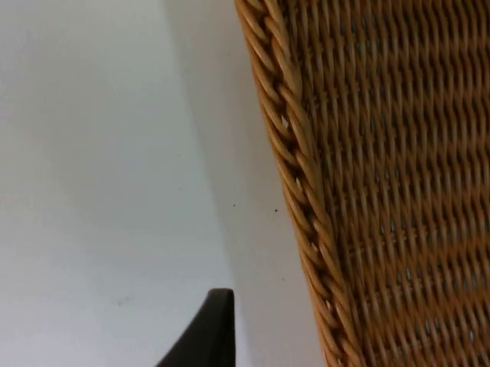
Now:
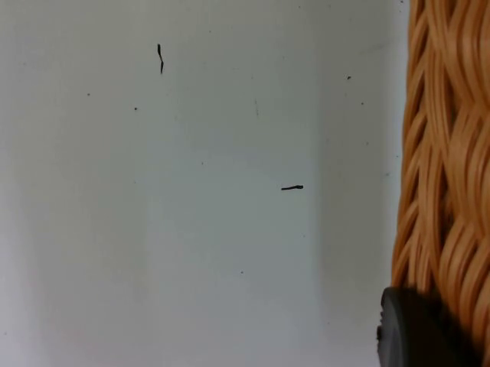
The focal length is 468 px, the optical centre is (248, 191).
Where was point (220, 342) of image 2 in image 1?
out of view
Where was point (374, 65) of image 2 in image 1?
out of view
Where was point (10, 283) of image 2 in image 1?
out of view
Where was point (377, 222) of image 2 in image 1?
out of view
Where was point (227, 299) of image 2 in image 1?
out of view
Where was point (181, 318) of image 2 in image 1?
out of view
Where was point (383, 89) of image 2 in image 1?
out of view
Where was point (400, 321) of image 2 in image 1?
on the gripper
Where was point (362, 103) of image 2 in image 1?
out of view
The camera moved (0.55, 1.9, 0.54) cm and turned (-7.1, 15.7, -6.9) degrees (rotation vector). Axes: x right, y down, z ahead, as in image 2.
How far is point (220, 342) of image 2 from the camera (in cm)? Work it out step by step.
Same point in image 1: out of view, so can't triangulate
Estimated depth ≈ 26.9 cm
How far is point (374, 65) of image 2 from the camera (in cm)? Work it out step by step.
Same point in image 1: out of view, so can't triangulate
Estimated depth ≈ 27.7 cm
